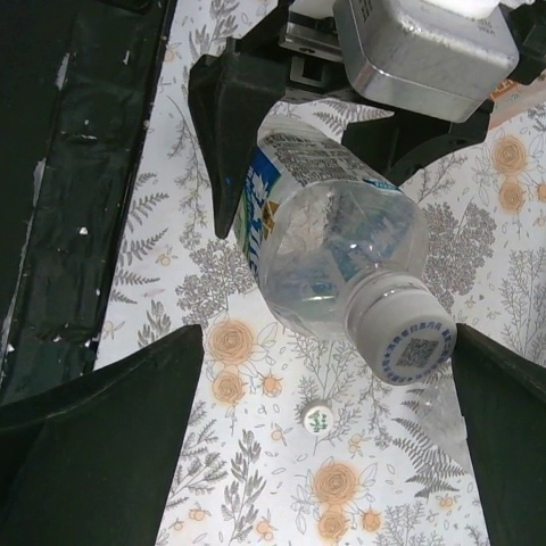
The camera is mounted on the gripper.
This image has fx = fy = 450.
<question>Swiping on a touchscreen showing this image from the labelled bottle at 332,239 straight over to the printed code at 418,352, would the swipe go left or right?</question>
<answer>Right.</answer>
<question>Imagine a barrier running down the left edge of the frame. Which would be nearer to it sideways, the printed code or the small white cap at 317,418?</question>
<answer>The small white cap.</answer>
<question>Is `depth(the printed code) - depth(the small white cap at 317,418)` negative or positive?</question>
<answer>Negative.</answer>
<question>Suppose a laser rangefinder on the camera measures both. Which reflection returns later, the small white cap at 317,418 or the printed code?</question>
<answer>The small white cap.</answer>
